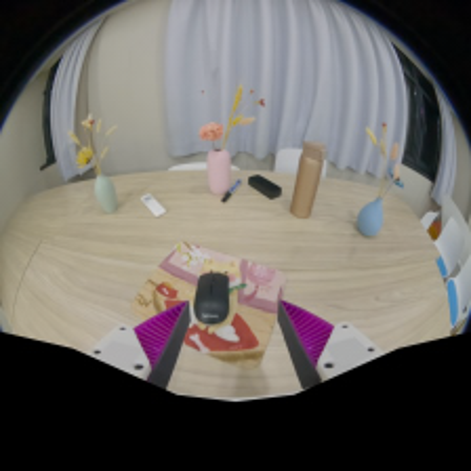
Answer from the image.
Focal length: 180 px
Q1. Does the black mouse surpass 2 cm in width? Write 1 for yes and 0 for no.
A1. 1

Q2. Camera-to-blue vase @ 369,221 range, in cm?
A2. Approx. 41.4 cm.

Q3. Estimate the distance from the camera to the pink vase @ 219,162. Give it in cm.
A3. Approx. 49.8 cm.

Q4. Taking depth into account, what's the distance between the pink vase @ 219,162 and the blue vase @ 369,221, in cm?
A4. Approx. 45.9 cm.

